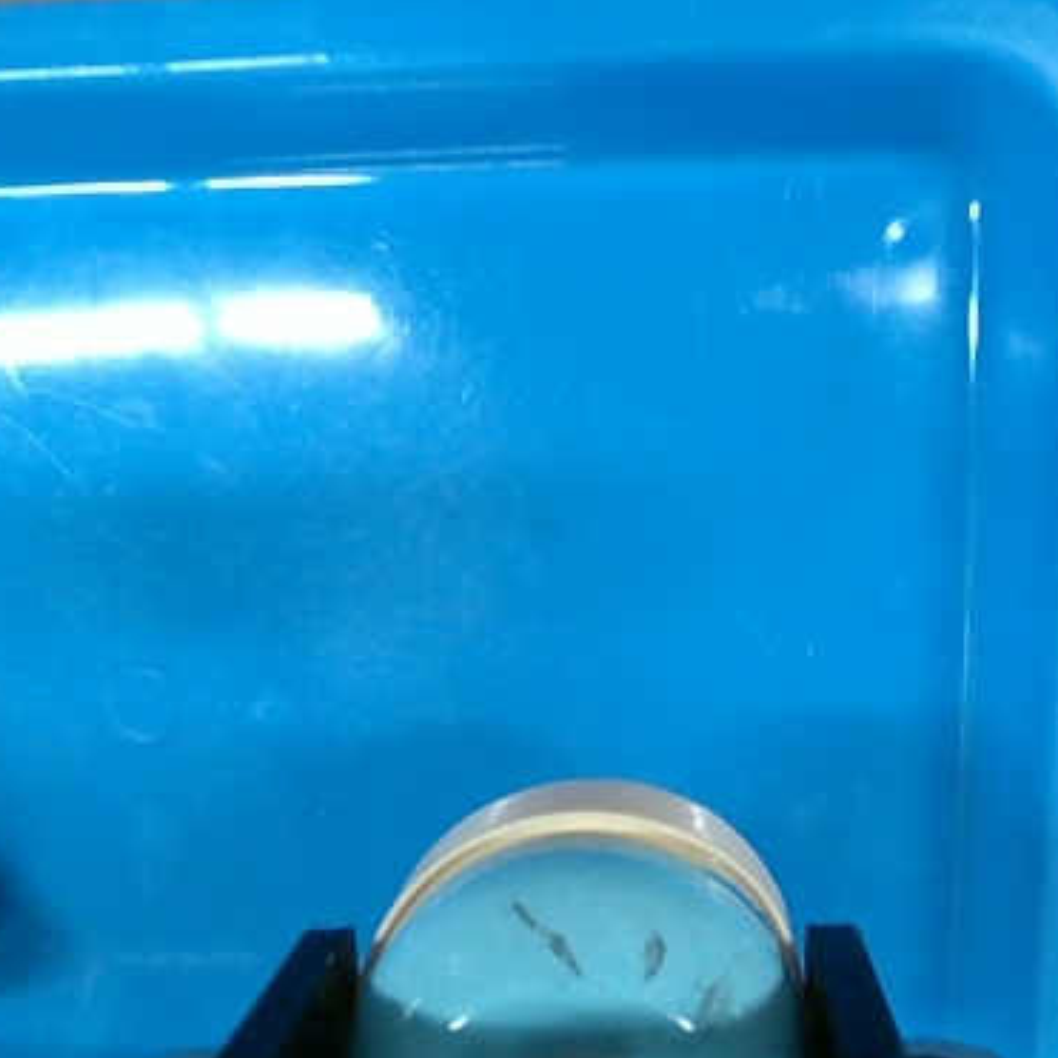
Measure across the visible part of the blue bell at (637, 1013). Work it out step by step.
True span ≈ 5.3 cm
Edges: (357, 1013), (802, 1013)
Span in pixels = 802 - 357 = 445 px
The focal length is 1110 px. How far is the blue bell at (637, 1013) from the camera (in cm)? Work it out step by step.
Distance = focal length * true span / span in pixels = 1110 * 5.3 / 445 = 13.2 cm
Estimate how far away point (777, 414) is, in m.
0.21
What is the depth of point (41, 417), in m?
0.23
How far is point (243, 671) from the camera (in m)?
0.23
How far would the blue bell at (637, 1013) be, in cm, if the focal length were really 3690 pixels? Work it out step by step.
Distance = focal length * true span / span in pixels = 3690 * 5.3 / 445 = 43.9 cm
